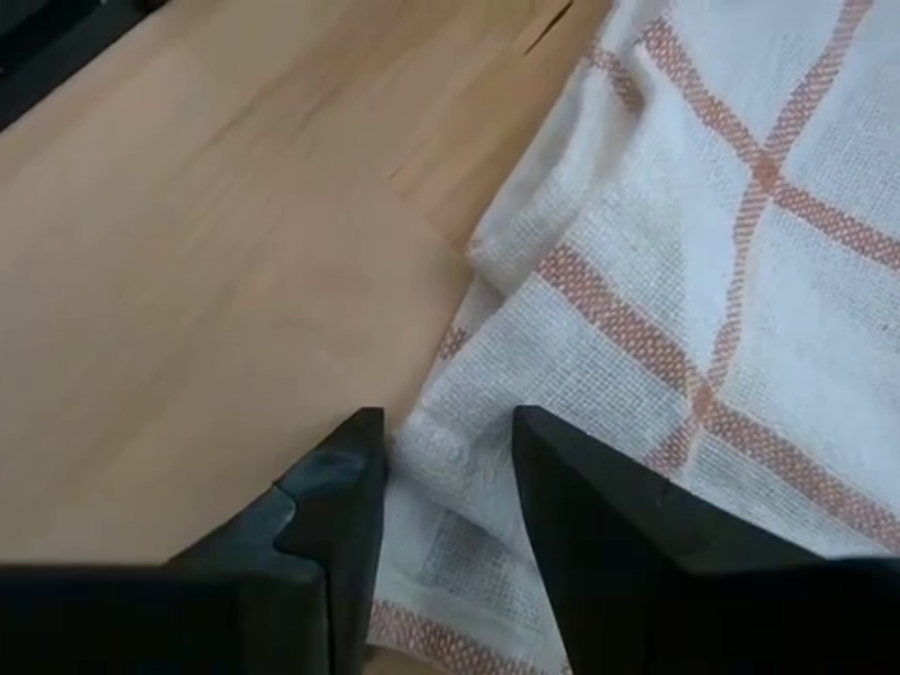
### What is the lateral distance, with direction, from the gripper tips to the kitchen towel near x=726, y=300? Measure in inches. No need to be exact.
Right 2 inches.

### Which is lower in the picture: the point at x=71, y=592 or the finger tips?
The point at x=71, y=592.

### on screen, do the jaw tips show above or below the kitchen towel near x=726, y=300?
Below.

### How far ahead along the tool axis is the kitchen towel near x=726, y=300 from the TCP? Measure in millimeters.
16 millimeters.

